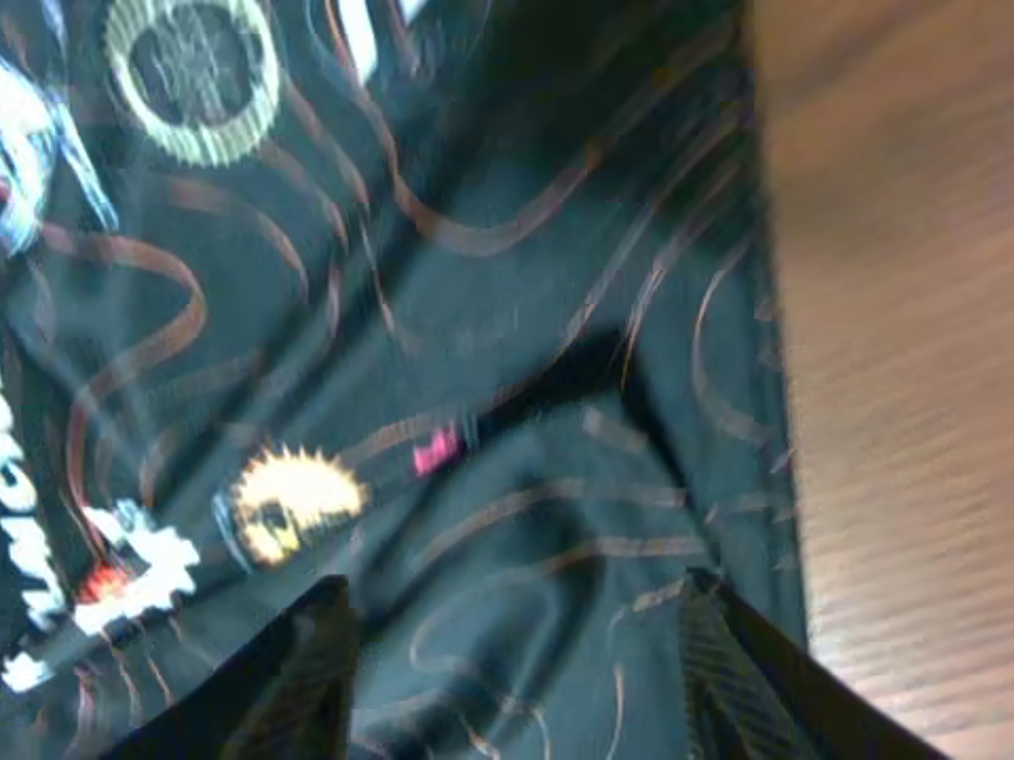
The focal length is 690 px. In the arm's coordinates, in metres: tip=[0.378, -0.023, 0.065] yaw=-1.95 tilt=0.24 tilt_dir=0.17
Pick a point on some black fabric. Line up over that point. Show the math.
Black fabric: at (309, 305)
Going straight down, the gripper lands at: (552, 448)
Error right in the image ~ -0.060 m
Error up in the image ~ 0.035 m
Image right, in the arm's axes = (cos(yaw), sin(yaw)) = (cos(-1.95), sin(-1.95)) = (-0.370, -0.929)
Image up, in the arm's axes = (-sin(yaw), cos(yaw)) = (0.929, -0.370)
Move = error right * image right + error up * image up = -0.060 * (-0.370, -0.929) + 0.035 * (0.929, -0.370) = (0.055, 0.043) m
Target = tip + move = (0.378, -0.023) + (0.055, 0.043) = (0.433, 0.020) m
Distance to move = sqrt(0.055**2 + 0.043**2) = 0.070 m
Lined up already (within 0.02 m)? 0.070 >= 0.02, so no
